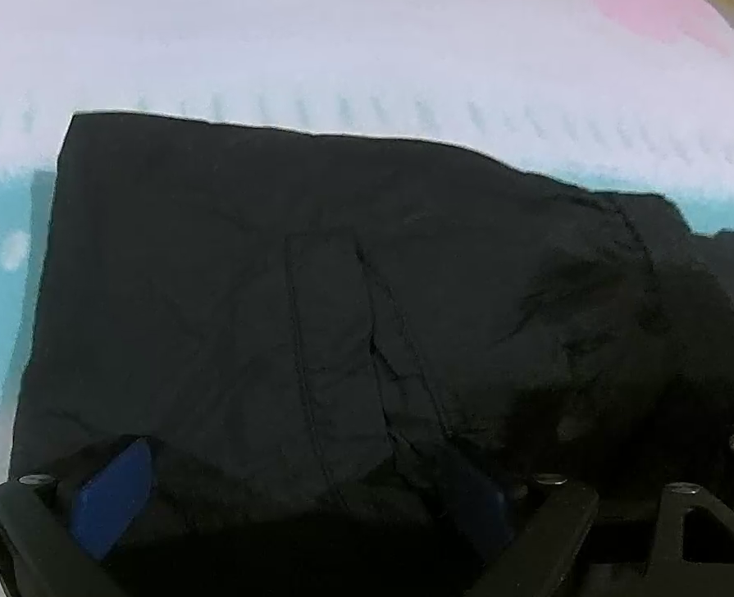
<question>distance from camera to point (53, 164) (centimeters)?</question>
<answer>23</answer>
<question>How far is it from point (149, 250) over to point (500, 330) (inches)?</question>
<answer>4</answer>
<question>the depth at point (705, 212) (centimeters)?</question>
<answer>29</answer>
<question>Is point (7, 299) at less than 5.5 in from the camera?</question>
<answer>No</answer>
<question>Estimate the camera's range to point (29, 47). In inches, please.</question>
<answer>11</answer>
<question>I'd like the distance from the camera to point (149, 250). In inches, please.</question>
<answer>6</answer>
